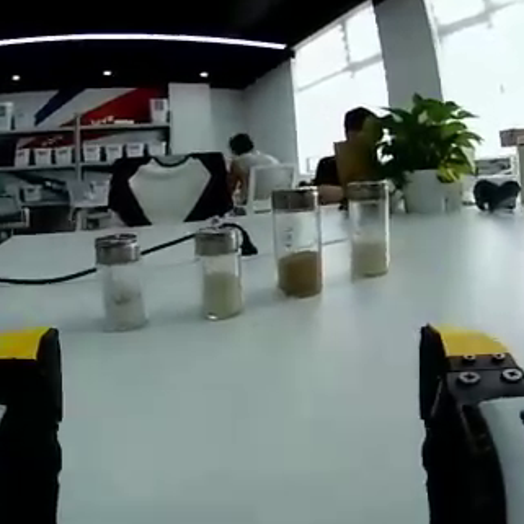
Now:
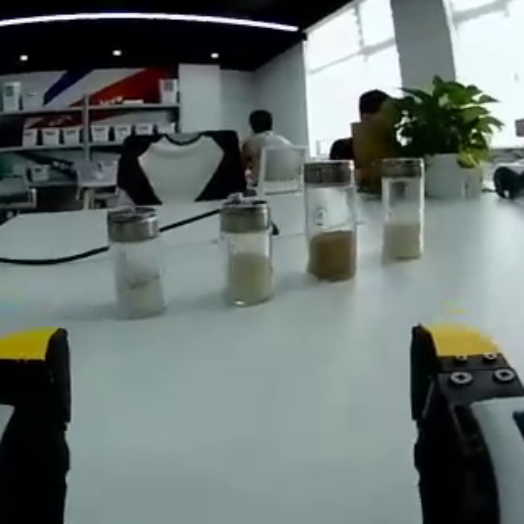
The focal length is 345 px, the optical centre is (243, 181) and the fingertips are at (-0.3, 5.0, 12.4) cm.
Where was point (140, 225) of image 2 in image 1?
[123, 249]
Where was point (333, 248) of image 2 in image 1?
[302, 267]
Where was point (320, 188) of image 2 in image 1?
[288, 213]
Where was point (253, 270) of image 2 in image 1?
[225, 288]
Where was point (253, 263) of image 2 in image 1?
[225, 282]
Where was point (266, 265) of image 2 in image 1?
[236, 283]
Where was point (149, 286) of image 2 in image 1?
[132, 302]
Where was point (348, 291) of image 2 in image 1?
[315, 306]
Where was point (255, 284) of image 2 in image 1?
[226, 301]
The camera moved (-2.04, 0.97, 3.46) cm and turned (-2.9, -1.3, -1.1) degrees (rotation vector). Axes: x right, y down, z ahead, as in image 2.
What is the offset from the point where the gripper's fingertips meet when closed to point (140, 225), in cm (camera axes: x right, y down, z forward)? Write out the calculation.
In image 1: (123, 249)
Lens distortion: small
With the camera's turn undone = (123, 249) rotated by (2.9, 1.3, 1.1) degrees = (132, 228)
Disparity in x = 132 - 140 = -8 px, too small to triangulate
Estimated depth ≈ 25.8 cm
Right of the camera ≈ -8.1 cm
Down from the camera ≈ 3.4 cm
Offset = (right, down, depth) - fingertips = (-8.1, 3.4, 25.8) - (-0.3, 5.0, 12.4) = (-7.8, -1.6, 13.4) cm
If I closed now, would that point be between the fingertips? no
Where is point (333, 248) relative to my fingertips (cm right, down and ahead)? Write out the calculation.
In image 1: (302, 267)
Lens distortion: too large to triangulate
Estimated depth ≈ 32.8 cm
Right of the camera ≈ 8.9 cm
Down from the camera ≈ 6.7 cm
Offset = (right, down, depth) - fingertips = (8.9, 6.7, 32.8) - (-0.3, 5.0, 12.4) = (9.2, 1.7, 20.4) cm
If I closed now, would that point be between the fingertips? no
